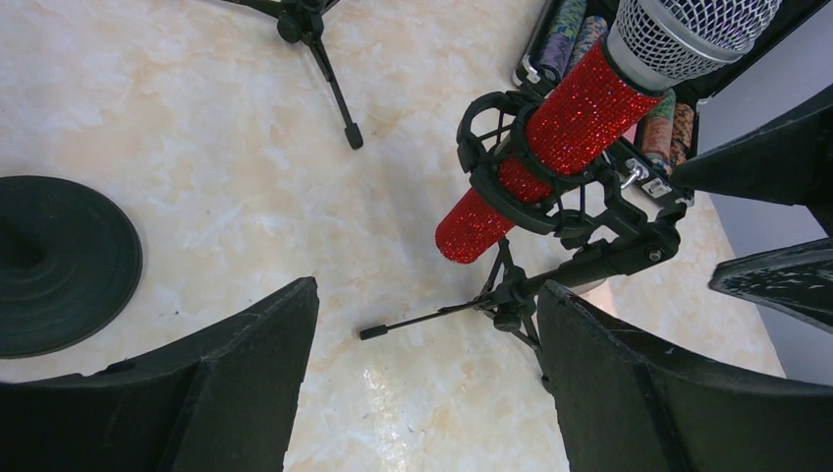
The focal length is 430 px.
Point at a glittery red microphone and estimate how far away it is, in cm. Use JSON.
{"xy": [640, 59], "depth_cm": 16.1}
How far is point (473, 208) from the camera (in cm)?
27.8
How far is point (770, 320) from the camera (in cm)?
65.4
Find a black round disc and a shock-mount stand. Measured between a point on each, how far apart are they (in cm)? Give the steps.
Black round disc: pixel (71, 248), depth ~ 25.4 cm
Shock-mount stand: pixel (646, 245), depth ~ 23.2 cm
Offset in the image plane ~ 33.6 cm
Depth offset = 25.4 - 23.2 = 2.2 cm
Distance = sqrt(offset in the image plane**2 + depth offset**2) = sqrt(33.6**2 + 2.2**2) = 33.7 cm
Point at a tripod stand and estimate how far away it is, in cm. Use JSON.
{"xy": [299, 33], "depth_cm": 36.5}
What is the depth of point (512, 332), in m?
0.372
